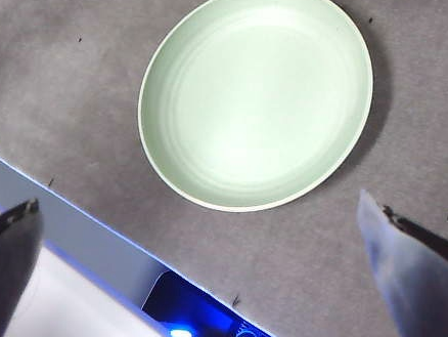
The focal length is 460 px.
the depth at the plate, in centimetres? Round it. Spell it out.
forty centimetres

How wide must the gripper open to fit around the plate, in centimetres? Round it. Spell it out.
twenty centimetres

